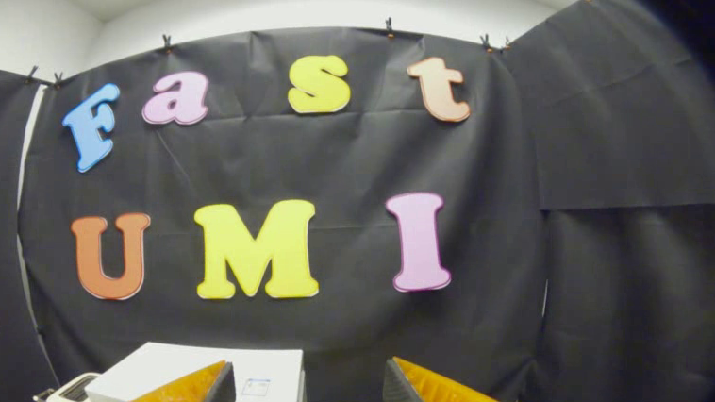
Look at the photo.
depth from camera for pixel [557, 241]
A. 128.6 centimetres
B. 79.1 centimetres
B.
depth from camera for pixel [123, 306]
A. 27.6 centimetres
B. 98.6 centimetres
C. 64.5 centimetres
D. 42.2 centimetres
C.
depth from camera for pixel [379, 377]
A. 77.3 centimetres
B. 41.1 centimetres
A.
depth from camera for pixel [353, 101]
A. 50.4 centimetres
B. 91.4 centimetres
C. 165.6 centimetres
B.
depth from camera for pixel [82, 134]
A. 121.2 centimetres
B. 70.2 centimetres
B.
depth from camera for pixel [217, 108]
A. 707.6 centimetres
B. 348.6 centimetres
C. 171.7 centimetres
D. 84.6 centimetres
D.
